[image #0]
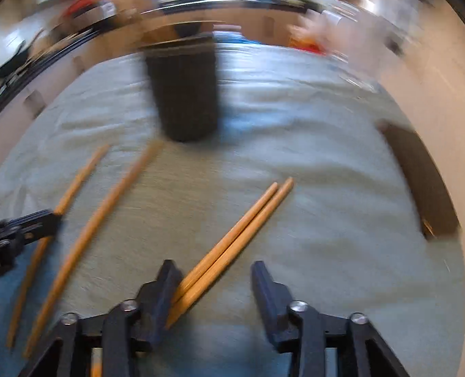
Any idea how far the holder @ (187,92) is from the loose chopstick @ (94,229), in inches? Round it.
5
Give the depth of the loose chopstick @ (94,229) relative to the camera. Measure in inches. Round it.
6
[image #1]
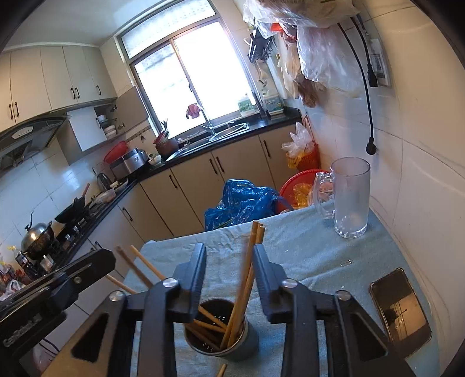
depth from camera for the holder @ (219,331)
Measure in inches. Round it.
7
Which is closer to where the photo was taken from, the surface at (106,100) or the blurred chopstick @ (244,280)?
blurred chopstick @ (244,280)
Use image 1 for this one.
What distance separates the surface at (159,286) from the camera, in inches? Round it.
3
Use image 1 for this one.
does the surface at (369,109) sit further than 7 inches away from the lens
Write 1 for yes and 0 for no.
1
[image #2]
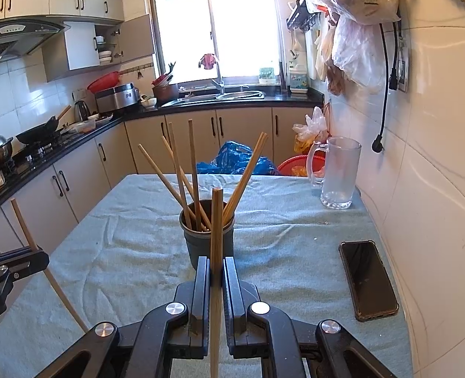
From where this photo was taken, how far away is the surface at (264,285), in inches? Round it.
13
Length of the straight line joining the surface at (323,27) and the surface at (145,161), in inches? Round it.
61
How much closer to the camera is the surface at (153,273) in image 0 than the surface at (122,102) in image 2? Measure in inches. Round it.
55
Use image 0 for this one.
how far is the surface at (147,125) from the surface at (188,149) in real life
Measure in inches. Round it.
3
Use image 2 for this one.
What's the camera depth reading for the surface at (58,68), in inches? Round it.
45
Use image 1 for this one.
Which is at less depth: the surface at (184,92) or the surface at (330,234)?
surface at (330,234)
